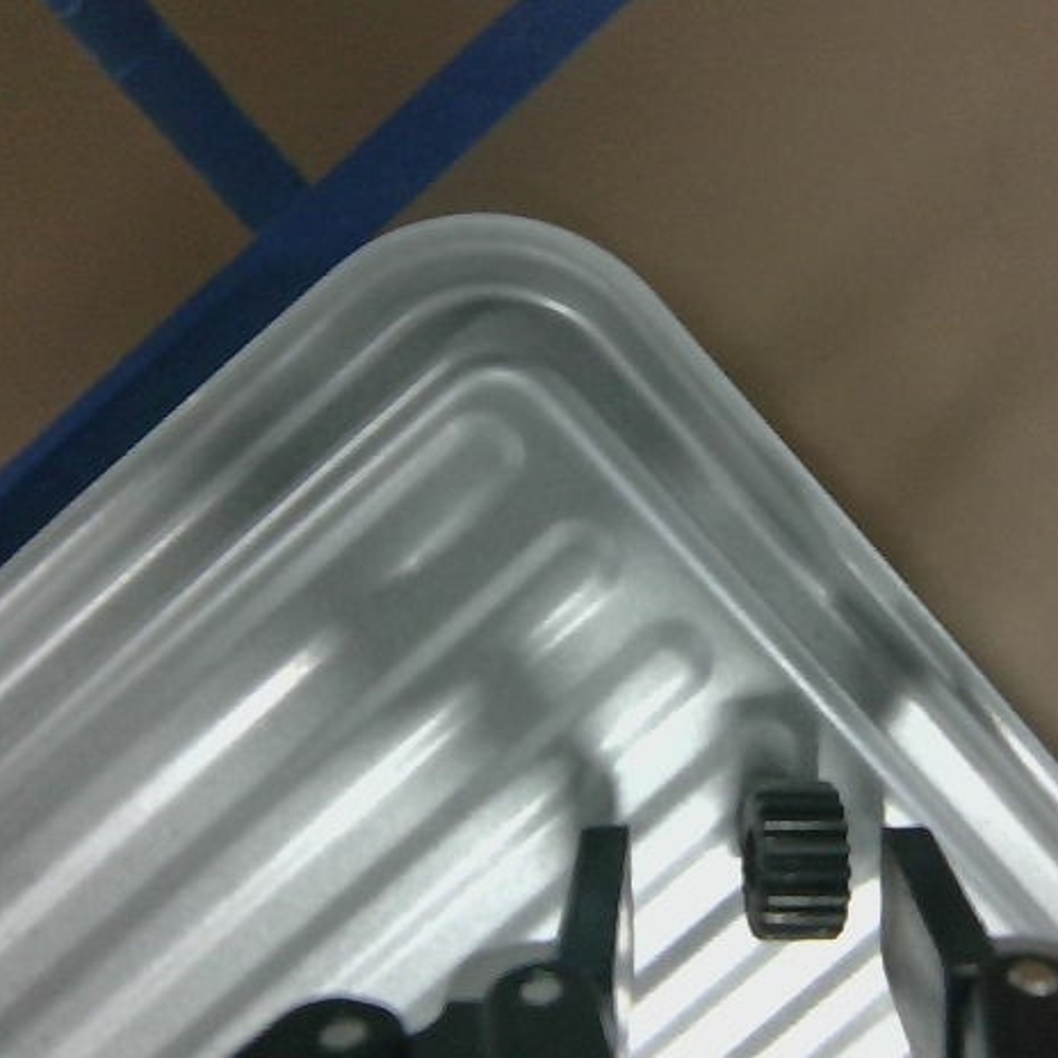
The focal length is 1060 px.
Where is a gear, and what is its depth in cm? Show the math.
Location: (792, 824)
Endpoints: (795, 783), (795, 938)
Apparent size = 938 - 783 = 155 px
Actual size: about 2.0 cm
Distance from the camera = focal length * actual size / apparent size = 1060 * 2.0 / 155 = 13.7 cm
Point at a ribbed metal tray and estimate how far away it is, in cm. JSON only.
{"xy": [468, 580], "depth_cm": 15.2}
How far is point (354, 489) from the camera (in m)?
0.148
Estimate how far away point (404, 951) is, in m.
0.159
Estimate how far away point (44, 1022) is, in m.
0.155
